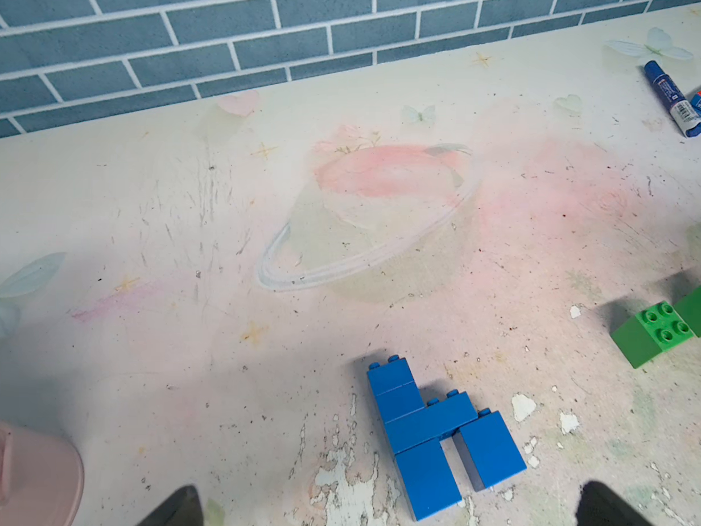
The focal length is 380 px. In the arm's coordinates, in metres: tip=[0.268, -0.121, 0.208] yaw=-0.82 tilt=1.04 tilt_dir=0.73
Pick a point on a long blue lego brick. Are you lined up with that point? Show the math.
Long blue lego brick: pixel (429, 485)
Spot straight below the gripper: (381, 519)
Error right in the image ≈ 0.031 m
Error up in the image ≈ 0.016 m
Image right, in the arm's axes = (cos(yaw), sin(yaw)) = (cos(-0.82), sin(-0.82)) = (0.682, -0.731)
Image up, in the arm's axes = (-sin(yaw), cos(yaw)) = (0.731, 0.682)
Move = error right * image right + error up * image up = 0.031 * (0.682, -0.731) + 0.016 * (0.731, 0.682) = (0.033, -0.012) m
Goal = tip + move = (0.268, -0.121) + (0.033, -0.012) = (0.301, -0.133) m
Length of the move = sqrt(0.033^2 + (-0.012)^2) = 0.035 m
Lined up (within 0.02 m)? 0.035 >= 0.02, so no
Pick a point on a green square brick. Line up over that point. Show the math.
Green square brick: pixel (654, 331)
Spot straight below the gripper: (381, 519)
Error right in the image ≈ 0.206 m
Error up in the image ≈ 0.110 m
Image right, in the arm's axes = (cos(yaw), sin(yaw)) = (cos(-0.82), sin(-0.82)) = (0.682, -0.731)
Image up, in the arm's axes = (-sin(yaw), cos(yaw)) = (0.731, 0.682)
Move = error right * image right + error up * image up = 0.206 * (0.682, -0.731) + 0.110 * (0.731, 0.682) = (0.221, -0.076) m
Goal = tip + move = (0.268, -0.121) + (0.221, -0.076) = (0.489, -0.197) m
Length of the move = sqrt(0.221^2 + (-0.076)^2) = 0.234 m
Lined up already (within 0.02 m)? 0.234 >= 0.02, so no
